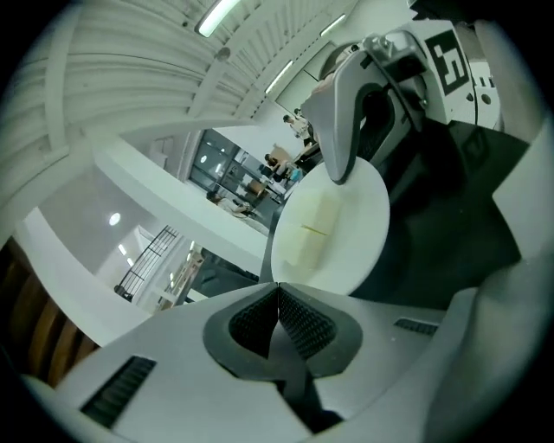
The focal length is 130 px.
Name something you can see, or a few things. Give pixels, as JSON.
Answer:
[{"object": "plate", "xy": [333, 229]}]

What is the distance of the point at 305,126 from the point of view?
3.669 m
